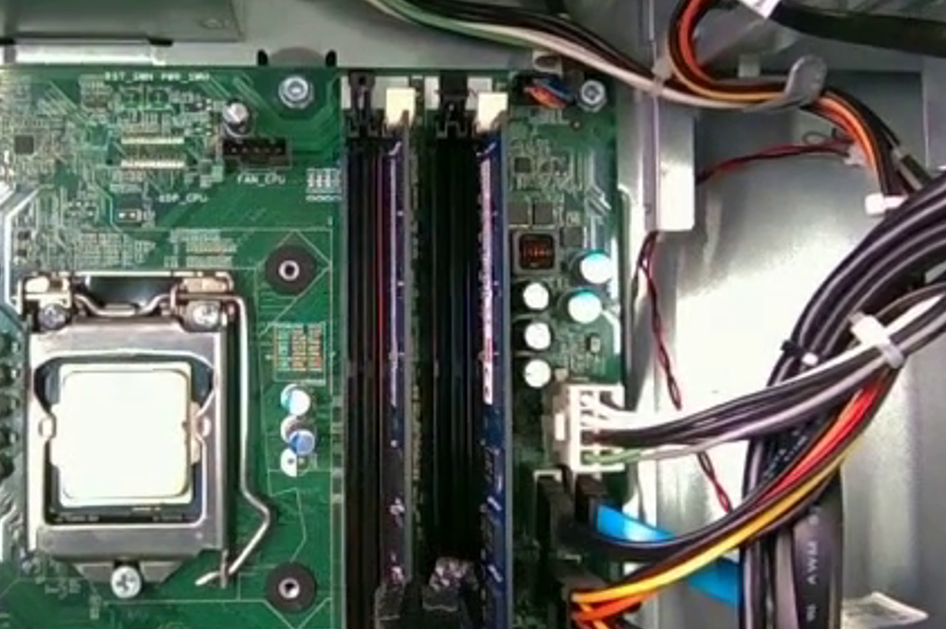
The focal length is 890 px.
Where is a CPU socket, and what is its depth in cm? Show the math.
Position in the image: (135, 416)
Opposite edges: (129, 273), (141, 570)
Size in pixels = √((141 − 129)² + (570 − 273)²) = 297 px
Actual size ≈ 6.9 cm
Distance from the camera = focal length × actual size / size in pixels = 890 × 6.9 / 297 = 20.7 cm
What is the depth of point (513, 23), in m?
0.216
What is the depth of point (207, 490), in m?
0.206
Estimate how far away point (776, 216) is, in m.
0.239
